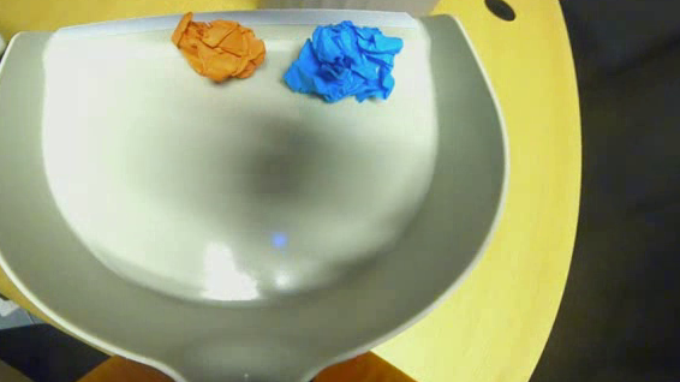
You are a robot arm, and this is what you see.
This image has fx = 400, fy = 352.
The grey dustpan at (242, 242) has a depth from the camera of 16 centimetres.
Pixel (415, 87) is at a depth of 19 centimetres.
The depth at the blue paper ball at (345, 63) is 17 centimetres.
The distance from the camera to the orange paper ball at (219, 47) is 16 centimetres.
Measured point to point, pixel (127, 117) and the orange paper ball at (219, 47) are 6 centimetres apart.
In camera coordinates, pixel (264, 121) has a depth of 17 centimetres.
Pixel (156, 281) has a depth from the camera of 14 centimetres.
